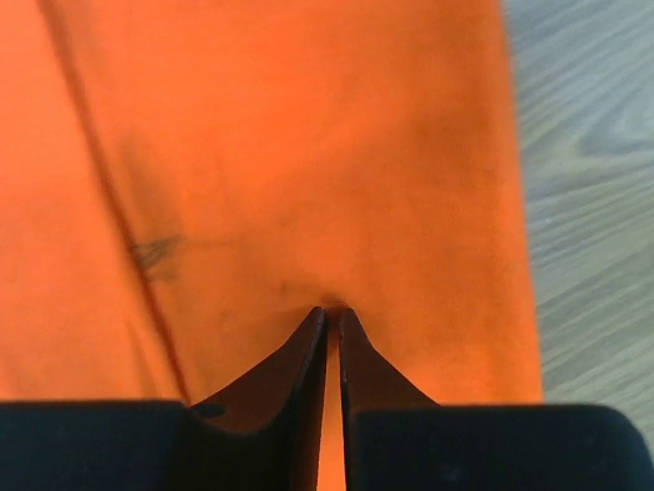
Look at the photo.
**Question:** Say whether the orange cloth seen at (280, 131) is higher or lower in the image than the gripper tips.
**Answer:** Higher

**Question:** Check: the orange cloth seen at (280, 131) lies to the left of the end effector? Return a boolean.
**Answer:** True

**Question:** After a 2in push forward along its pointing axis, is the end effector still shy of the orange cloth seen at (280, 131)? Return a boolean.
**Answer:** False

